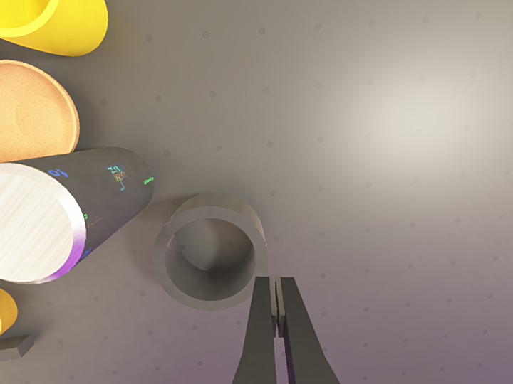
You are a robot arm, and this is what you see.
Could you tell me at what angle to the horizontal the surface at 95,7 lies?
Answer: 85°
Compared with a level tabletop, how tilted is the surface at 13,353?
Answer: 1°
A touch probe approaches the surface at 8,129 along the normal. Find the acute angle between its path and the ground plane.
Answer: 57°
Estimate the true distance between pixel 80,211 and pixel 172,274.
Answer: 11.5 centimetres
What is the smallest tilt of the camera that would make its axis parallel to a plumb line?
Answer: 14°
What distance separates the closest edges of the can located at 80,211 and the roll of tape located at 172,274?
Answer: 2.5 centimetres
